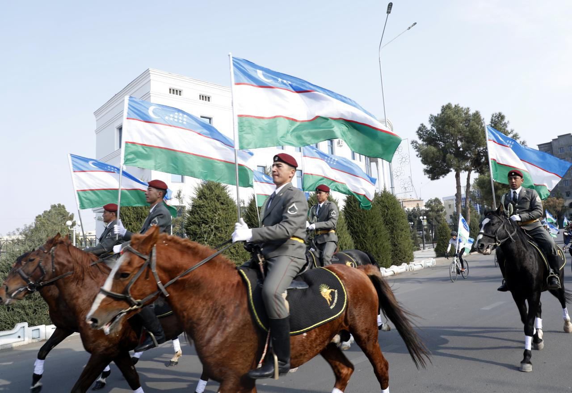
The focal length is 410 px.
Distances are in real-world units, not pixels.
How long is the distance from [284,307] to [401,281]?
1425cm

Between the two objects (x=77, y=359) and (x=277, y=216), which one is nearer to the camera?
(x=277, y=216)

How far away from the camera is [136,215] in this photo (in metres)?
15.5

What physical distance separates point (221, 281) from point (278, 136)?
11.5 ft

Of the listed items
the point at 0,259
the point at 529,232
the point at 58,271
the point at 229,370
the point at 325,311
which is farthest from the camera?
the point at 0,259

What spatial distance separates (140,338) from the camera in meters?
4.71

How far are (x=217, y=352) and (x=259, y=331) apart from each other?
1.30ft

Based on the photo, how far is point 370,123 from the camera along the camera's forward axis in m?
6.61

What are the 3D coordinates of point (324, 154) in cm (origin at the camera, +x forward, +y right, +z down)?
(1265, 119, -130)

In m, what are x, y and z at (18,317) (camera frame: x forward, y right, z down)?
(9.30, -6.09, 2.76)

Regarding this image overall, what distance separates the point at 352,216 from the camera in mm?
20422

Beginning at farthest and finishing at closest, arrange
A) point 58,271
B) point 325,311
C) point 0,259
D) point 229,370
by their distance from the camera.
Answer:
point 0,259 > point 58,271 > point 325,311 > point 229,370

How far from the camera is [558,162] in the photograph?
33.4 ft

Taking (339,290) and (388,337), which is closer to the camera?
(339,290)

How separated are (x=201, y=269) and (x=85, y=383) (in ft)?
6.64

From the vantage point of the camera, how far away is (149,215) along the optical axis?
18.5 feet

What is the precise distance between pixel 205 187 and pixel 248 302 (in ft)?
41.8

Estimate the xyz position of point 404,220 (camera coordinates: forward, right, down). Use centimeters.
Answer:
(2205, 639, 129)

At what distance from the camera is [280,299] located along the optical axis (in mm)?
3312

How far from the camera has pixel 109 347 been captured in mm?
4348

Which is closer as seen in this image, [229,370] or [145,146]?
[229,370]

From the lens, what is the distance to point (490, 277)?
1564 cm

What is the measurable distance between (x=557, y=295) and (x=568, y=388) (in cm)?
275
